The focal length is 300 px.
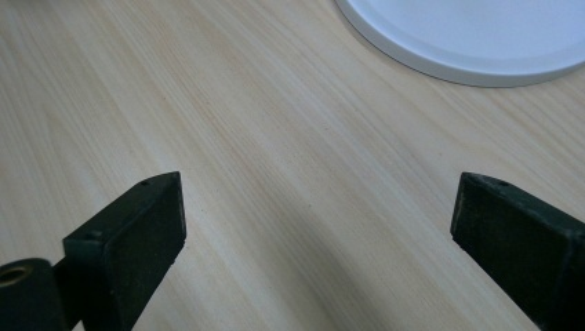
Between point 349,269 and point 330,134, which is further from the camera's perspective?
point 330,134

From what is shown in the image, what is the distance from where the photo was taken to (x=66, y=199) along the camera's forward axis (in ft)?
0.566

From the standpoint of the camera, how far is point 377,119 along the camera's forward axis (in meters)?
0.179

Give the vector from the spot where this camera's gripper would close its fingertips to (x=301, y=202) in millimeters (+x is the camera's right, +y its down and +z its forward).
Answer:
(-3, 12, 54)

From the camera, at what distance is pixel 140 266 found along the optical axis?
68 millimetres

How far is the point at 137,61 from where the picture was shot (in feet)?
0.653

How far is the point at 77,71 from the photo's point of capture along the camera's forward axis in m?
0.199

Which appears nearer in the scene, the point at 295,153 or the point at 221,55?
the point at 295,153

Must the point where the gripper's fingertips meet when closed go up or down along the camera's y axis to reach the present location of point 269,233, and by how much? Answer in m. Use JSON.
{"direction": "down", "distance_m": 0.028}

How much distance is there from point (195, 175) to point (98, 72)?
0.102 metres

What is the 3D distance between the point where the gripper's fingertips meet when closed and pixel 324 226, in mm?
56

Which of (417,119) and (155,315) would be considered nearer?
(155,315)

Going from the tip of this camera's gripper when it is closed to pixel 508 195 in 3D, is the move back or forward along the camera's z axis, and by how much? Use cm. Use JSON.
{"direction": "back", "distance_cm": 3.6}

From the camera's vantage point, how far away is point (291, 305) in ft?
0.496

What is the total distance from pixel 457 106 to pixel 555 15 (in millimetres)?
84

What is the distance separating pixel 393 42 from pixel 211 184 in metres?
0.139

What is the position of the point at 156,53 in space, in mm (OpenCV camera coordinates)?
(-90, -76, 200)

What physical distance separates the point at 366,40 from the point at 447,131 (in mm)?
78

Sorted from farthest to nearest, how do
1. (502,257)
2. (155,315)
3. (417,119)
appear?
(417,119), (155,315), (502,257)

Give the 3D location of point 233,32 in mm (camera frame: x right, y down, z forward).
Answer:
(-39, -91, 202)

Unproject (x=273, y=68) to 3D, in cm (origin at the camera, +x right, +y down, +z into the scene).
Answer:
(-1.1, -6.3, 19.3)

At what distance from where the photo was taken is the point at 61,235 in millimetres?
166

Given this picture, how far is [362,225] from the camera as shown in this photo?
0.530 feet

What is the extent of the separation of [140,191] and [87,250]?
0.94 inches

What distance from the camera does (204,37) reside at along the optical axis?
20.2 centimetres

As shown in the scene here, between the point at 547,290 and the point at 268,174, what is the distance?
0.129 metres

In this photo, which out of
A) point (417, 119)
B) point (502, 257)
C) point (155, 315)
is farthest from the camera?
point (417, 119)
